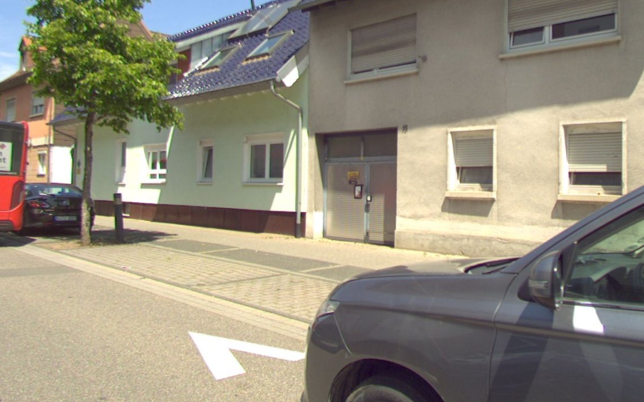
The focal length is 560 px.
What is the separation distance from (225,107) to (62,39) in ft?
18.8

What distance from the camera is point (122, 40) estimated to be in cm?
1332

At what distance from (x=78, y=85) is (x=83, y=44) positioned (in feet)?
10.1

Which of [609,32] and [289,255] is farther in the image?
[289,255]

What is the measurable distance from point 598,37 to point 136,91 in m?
10.8

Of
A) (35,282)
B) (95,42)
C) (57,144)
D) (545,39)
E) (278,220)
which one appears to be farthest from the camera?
(57,144)

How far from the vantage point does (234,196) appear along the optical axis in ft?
57.9

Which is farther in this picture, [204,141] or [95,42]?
[204,141]

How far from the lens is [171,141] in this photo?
2072 centimetres

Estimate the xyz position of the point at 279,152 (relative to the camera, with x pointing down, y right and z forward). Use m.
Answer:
(-1.40, -1.21, 16.70)

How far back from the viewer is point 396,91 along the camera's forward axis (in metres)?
12.7

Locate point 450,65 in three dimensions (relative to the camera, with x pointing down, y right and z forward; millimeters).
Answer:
(-2796, 2720, 11566)

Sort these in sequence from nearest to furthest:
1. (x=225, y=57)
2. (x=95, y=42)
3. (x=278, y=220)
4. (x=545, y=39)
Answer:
(x=545, y=39) < (x=95, y=42) < (x=278, y=220) < (x=225, y=57)

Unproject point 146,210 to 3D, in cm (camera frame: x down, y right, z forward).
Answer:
(31, -649, 2224)

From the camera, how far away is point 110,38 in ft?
44.3

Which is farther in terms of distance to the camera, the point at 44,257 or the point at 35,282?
the point at 44,257

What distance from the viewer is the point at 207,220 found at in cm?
1883

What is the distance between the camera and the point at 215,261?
11370 mm

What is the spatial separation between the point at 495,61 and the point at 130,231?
41.2 feet

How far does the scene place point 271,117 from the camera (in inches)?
639

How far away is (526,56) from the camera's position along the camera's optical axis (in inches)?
402

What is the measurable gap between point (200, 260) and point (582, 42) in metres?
8.19

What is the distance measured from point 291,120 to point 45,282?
7.91m
